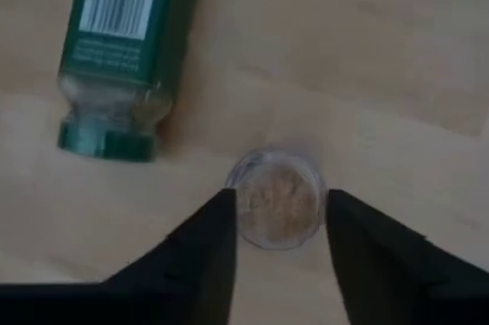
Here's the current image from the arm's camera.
1. Sweeping the green jar at [126, 44] farther from the small tan-lidded jar at [275, 182]: fingers go on which side of the green jar at [126, 44], left or right, in the camera view?
right
2. To keep a tool well away from the green jar at [126, 44], on which side of the small tan-lidded jar at [275, 182] should it wait, right or left in the image?
right
